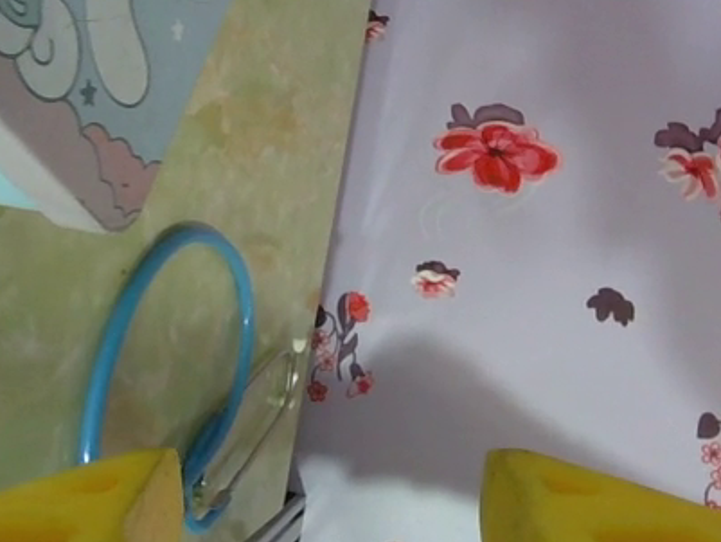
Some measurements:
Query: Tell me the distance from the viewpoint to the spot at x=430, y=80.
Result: 0.713 metres
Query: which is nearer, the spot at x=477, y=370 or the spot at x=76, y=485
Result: The spot at x=76, y=485
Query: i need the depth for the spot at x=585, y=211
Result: 0.681 metres
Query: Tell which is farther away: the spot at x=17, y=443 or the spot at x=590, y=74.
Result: The spot at x=590, y=74
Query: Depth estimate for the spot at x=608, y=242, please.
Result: 0.677 metres
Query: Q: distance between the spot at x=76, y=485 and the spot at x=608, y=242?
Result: 0.656 metres
